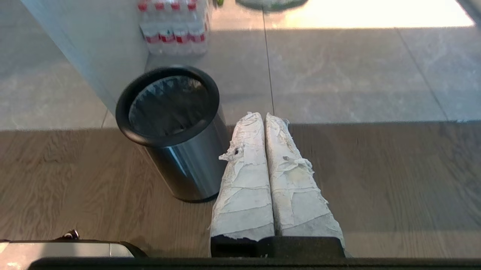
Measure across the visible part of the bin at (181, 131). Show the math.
True size ≈ 17.7 cm
Endpoints: (150, 158), (219, 101)
Apparent size = √((219 − 150)² + (158 − 101)²) = 89 px
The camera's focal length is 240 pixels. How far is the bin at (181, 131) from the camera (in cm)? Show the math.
Distance from the camera = focal length × true size / apparent size = 240 × 17.7 / 89 = 47.7 cm
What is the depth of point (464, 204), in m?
0.709
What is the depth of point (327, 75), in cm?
96.9
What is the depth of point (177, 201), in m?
0.711
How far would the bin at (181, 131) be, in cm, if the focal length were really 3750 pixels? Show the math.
Distance from the camera = focal length × true size / apparent size = 3750 × 17.7 / 89 = 745.8 cm
